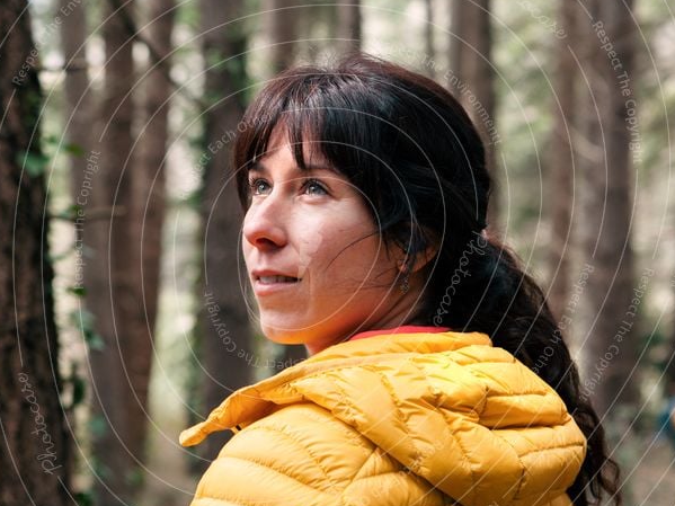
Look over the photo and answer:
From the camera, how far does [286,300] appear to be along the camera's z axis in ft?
5.66

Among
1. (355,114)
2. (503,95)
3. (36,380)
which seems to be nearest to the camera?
(355,114)

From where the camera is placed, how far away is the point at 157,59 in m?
4.18

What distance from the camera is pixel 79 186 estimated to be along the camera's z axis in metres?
8.27

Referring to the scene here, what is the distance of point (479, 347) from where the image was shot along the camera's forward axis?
160 centimetres

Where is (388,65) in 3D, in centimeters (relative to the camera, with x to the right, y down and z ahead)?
(10, -36, 178)

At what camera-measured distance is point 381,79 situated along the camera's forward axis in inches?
68.5

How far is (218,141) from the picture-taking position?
6.01 m

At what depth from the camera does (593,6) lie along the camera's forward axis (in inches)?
354

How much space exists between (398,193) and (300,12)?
10.9 meters

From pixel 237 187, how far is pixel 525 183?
14.3 meters

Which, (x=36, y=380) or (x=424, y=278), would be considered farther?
(x=36, y=380)

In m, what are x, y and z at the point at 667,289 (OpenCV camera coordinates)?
(5.10, 0.56, 14.22)

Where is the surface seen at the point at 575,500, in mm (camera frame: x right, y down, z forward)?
(531, 554, 2033)

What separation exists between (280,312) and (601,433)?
2.79 feet

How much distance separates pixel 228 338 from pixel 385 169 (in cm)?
500

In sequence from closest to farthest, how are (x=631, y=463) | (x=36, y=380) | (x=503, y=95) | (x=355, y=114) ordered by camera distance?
(x=355, y=114), (x=36, y=380), (x=631, y=463), (x=503, y=95)

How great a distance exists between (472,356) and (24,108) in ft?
7.17

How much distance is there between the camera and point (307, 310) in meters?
1.72

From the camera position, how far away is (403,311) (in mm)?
1761

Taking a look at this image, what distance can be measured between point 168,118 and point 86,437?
5.66m

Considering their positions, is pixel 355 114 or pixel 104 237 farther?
pixel 104 237

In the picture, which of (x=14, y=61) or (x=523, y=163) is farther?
(x=523, y=163)
